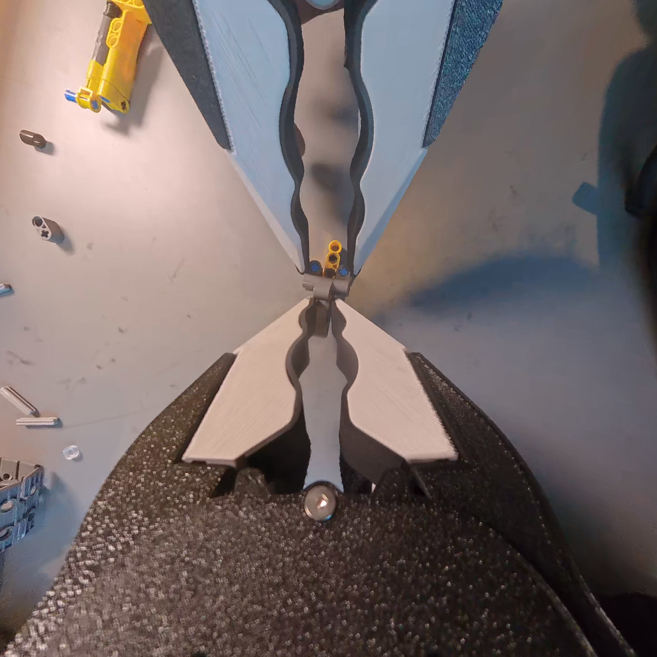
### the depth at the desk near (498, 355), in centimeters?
16.6

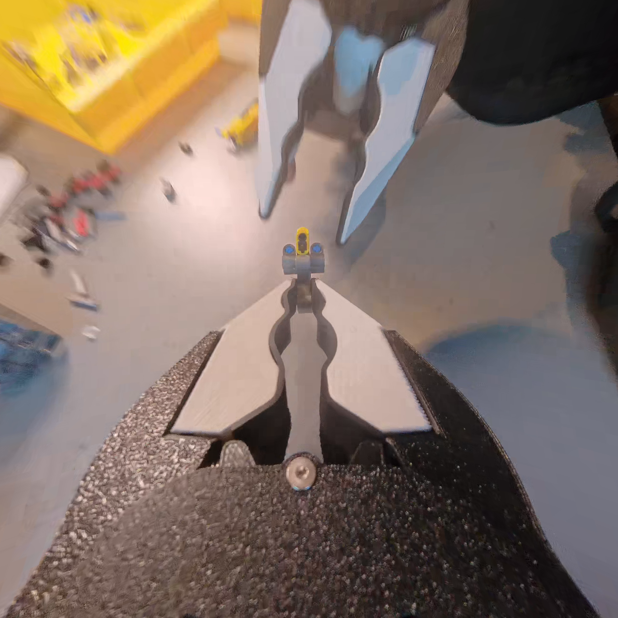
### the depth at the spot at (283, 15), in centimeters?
12.3

